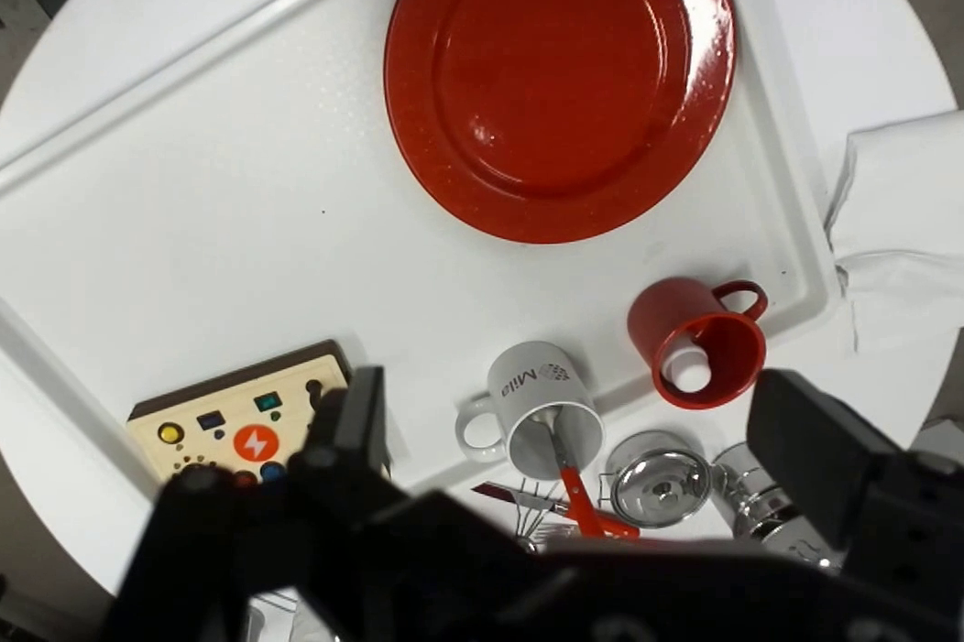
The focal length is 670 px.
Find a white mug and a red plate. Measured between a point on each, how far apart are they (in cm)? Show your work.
White mug: at (532, 377), depth: about 56.0 cm
Red plate: at (557, 80), depth: about 51.2 cm
Difference across the image: about 23.2 cm
Depth difference = 56.0 - 51.2 = 4.8 cm
Distance = sqrt(difference across the image^2 + depth difference^2) = sqrt(23.2^2 + 4.8^2) = 23.7 cm
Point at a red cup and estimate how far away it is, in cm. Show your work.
Pixel: (679, 306)
Edge pixels: (693, 409), (698, 281)
Size in pixels = sqrt((698 - 693)^2 + (409 - 281)^2) = 128 px
Real size: about 10.8 cm
Distance = focal length * real size / size in pixels = 670 * 10.8 / 128 = 56.5 cm
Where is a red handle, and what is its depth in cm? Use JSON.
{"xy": [740, 286], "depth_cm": 57.3}
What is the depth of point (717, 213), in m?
0.575
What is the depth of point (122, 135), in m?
0.511
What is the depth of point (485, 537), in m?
0.091
